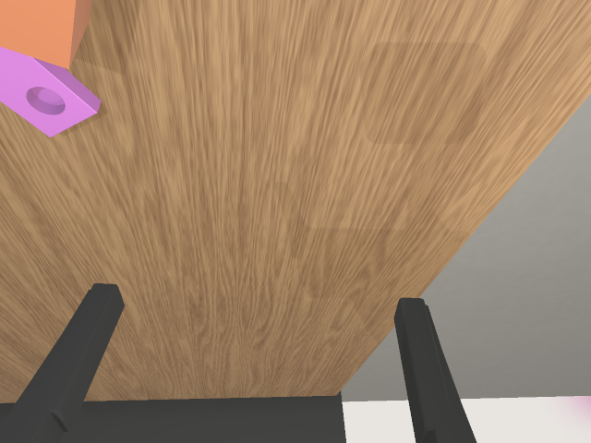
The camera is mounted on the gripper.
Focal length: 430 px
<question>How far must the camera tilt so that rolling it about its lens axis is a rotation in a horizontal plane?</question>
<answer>~55°</answer>
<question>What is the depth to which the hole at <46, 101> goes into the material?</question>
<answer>~1 centimetre</answer>
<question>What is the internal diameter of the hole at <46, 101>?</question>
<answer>~2 centimetres</answer>
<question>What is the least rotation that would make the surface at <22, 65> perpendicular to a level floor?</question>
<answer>~90°</answer>
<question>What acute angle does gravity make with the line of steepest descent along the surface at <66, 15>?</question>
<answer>~90°</answer>
